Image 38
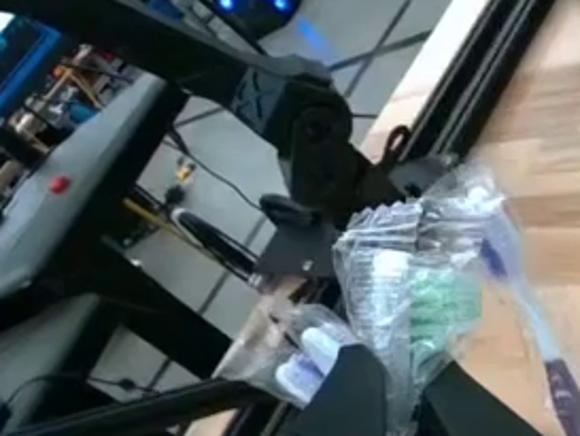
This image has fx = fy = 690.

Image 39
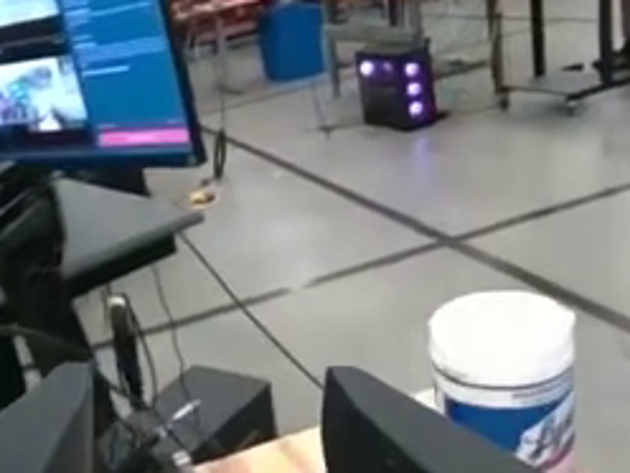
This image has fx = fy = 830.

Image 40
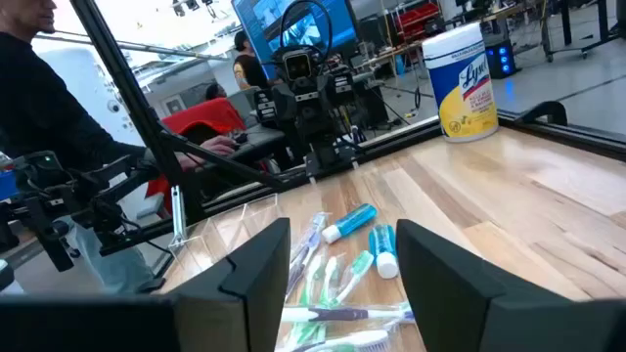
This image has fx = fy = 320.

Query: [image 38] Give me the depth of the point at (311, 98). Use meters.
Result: Approximately 0.495 metres.
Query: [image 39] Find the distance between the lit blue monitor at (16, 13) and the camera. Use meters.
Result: Roughly 1.110 metres.
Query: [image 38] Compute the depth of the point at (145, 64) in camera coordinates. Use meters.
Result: It's about 0.492 metres away.
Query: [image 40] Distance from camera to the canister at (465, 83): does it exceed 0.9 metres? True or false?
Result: False.
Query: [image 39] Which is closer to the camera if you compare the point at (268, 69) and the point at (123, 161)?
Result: The point at (123, 161) is nearer the lens.
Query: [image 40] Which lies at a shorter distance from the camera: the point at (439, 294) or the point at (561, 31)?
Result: The point at (439, 294) is nearer the lens.
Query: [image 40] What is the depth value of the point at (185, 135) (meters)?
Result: About 1.755 metres.
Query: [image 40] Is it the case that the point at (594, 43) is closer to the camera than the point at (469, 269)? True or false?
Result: False.
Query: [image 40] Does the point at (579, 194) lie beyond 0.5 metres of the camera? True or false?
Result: False.
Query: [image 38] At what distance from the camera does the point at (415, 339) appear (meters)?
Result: I'd say 0.094 metres.
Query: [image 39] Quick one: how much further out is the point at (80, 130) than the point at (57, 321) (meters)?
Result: Roughly 0.545 metres.
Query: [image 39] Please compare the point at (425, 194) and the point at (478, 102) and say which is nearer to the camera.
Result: I'd say the point at (425, 194).
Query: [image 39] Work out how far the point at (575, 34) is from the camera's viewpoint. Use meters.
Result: 6.102 metres or so.
